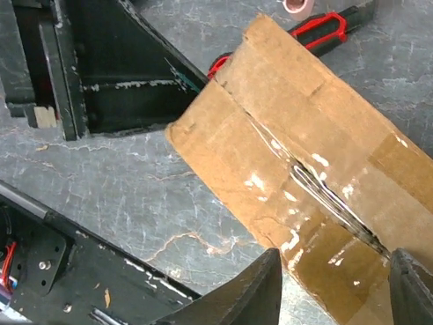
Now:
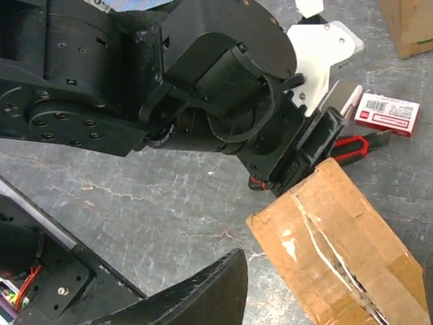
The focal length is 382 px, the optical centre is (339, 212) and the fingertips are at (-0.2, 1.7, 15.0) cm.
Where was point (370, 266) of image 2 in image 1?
[343, 164]
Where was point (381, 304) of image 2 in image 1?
[367, 216]
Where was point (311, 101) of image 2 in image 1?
out of view
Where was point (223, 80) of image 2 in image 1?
out of view
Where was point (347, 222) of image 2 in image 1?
[300, 105]
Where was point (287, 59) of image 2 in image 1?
out of view
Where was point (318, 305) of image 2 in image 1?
[278, 233]
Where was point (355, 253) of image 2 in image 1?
[319, 148]
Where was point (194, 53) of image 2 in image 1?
out of view
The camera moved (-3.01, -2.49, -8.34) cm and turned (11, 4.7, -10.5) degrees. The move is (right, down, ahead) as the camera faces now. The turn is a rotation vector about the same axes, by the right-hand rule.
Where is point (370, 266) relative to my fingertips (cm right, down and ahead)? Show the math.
In image 1: (343, 164)
Lens distortion: small
Corrected for the turn = (343, 164) rotated by (-11, -4.7, 10.5) degrees = (314, 236)
Disparity in x = 314 - 370 = -56 px
Pixels from centre = 314 - 339 = -25 px
Depth = (focal length * move right - pixels from centre * move ahead) / disparity = (382 * (-3.01) - (-25) * (-8.34)) / (-56) = (-1149.82 - 208.5) / (-56) = -1358.32 / (-56) = 24.3 cm
Right of the camera = (x - centre x) * depth / focal length = (370 - 339) * 24.3 / 382 = 2.0 cm
Down from the camera = (y - centre y) * depth / focal length = (266 - 212) * 24.3 / 382 = 3.4 cm
Offset = (right, down, depth) - fingertips = (2.0, 3.4, 24.3) - (-0.2, 1.7, 15.0) = (2.2, 1.7, 9.3) cm
If I closed now, would that point be between the fingertips? no
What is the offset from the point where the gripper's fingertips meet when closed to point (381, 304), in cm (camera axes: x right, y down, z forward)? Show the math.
In image 1: (367, 216)
Lens distortion: small
Corrected for the turn = (367, 216) rotated by (-11, -4.7, 10.5) degrees = (328, 292)
Disparity in x = 328 - 381 = -53 px
Pixels from centre = 328 - 339 = -11 px
Depth = (focal length * move right - pixels from centre * move ahead) / disparity = (382 * (-3.01) - (-11) * (-8.34)) / (-53) = (-1149.82 - 91.74) / (-53) = -1241.56 / (-53) = 23.4 cm
Right of the camera = (x - centre x) * depth / focal length = (381 - 339) * 23.4 / 382 = 2.6 cm
Down from the camera = (y - centre y) * depth / focal length = (304 - 212) * 23.4 / 382 = 5.6 cm
Offset = (right, down, depth) - fingertips = (2.6, 5.6, 23.4) - (-0.2, 1.7, 15.0) = (2.8, 3.9, 8.4) cm
If I closed now, would that point be between the fingertips? no
